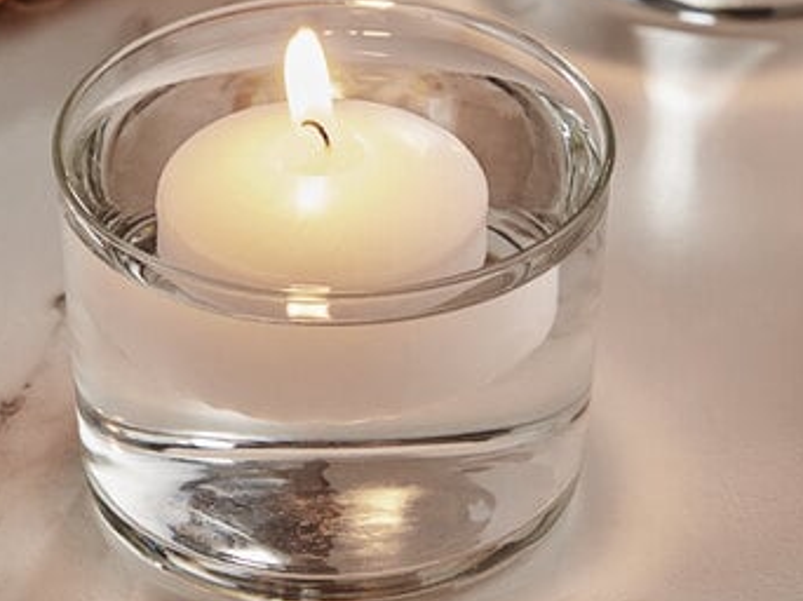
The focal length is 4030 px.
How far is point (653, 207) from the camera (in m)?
0.633
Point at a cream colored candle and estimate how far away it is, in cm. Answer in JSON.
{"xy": [322, 193], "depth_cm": 54.5}
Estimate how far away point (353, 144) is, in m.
0.557
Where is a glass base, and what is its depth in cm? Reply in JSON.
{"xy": [329, 510], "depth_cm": 54.1}
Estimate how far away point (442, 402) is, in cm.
53.4
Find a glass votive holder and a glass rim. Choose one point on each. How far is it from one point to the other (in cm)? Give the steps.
Glass votive holder: pixel (327, 367), depth ≈ 52.5 cm
Glass rim: pixel (325, 294), depth ≈ 52.1 cm
Gap across the image ≈ 1.0 cm
Depth gap = 52.5 - 52.1 = 0.4 cm
Straight-line distance = sqrt(gap across the image^2 + depth gap^2) = sqrt(1.0^2 + 0.4^2) = 1.1 cm
